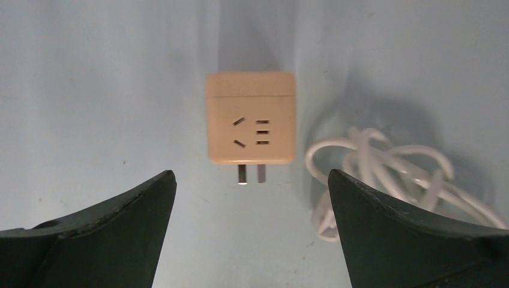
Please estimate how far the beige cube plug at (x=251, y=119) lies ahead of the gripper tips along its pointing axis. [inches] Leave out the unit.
1.2
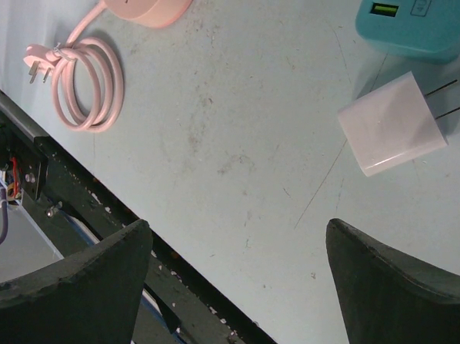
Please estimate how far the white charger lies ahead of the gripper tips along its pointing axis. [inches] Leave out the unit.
2.0
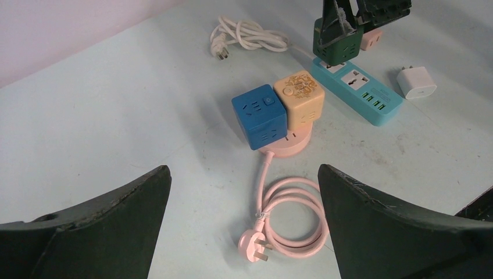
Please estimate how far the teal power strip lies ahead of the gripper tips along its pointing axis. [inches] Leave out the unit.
9.2
